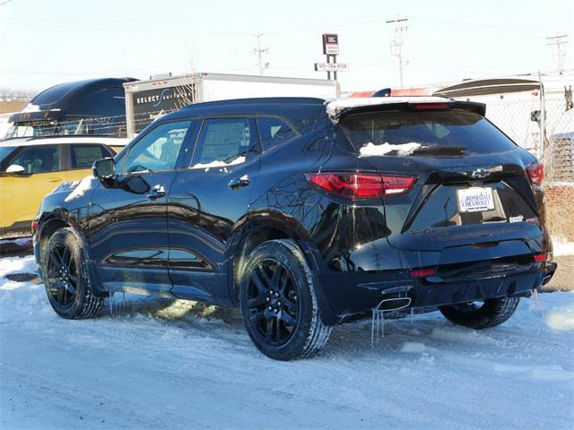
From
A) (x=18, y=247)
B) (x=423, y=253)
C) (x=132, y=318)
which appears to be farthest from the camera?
(x=18, y=247)

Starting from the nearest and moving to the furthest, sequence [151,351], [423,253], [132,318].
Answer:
[423,253]
[151,351]
[132,318]

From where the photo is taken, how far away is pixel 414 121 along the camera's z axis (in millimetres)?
5293

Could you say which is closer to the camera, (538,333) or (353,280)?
(353,280)

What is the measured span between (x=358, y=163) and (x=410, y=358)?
1377 mm

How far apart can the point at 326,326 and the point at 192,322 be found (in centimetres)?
202

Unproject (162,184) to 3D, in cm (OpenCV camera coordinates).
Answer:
(-96, -24, 636)

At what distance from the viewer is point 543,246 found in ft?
17.7

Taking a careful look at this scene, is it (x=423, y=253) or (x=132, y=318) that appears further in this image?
(x=132, y=318)

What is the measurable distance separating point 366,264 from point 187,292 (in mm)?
1775

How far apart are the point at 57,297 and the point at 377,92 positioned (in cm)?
356

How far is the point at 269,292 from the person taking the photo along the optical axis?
547 centimetres

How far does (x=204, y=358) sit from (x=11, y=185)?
9021 mm

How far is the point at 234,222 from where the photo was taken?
564 cm

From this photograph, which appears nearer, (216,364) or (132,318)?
(216,364)

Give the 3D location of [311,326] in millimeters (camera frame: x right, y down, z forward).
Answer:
(154, 696, 5137)

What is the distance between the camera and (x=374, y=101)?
5.20 metres

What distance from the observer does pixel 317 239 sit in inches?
198

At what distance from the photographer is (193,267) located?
6051 millimetres

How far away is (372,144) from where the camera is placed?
508 centimetres

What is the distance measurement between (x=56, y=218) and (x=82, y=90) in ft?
52.6

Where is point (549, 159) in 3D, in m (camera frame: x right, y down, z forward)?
(3.54, -0.76, 11.11)

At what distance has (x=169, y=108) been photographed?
20156mm
